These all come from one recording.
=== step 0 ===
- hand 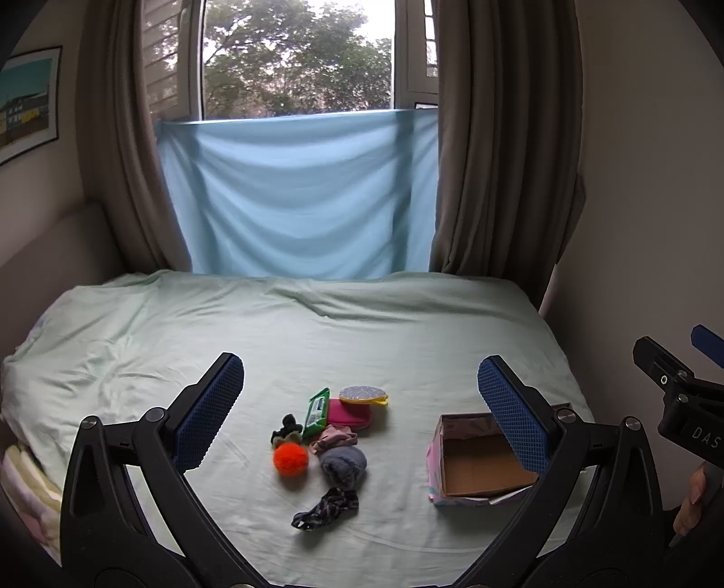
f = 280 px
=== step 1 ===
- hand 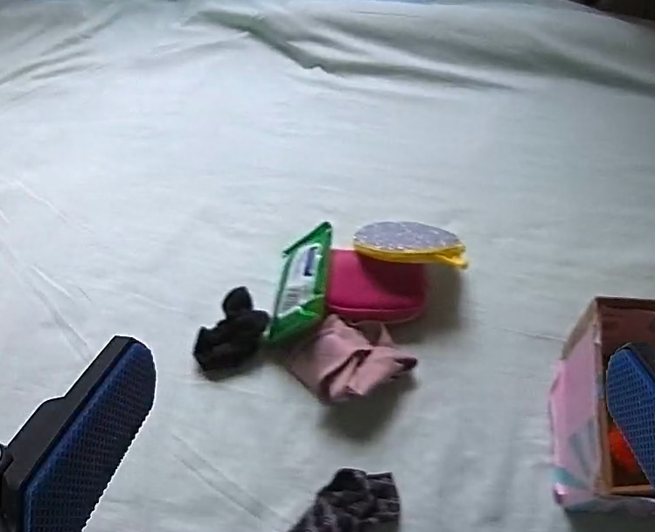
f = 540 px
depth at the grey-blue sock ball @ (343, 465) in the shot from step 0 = 0.423 meters
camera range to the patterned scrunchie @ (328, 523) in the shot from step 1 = 0.382 meters
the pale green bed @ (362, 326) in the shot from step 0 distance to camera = 0.808 meters
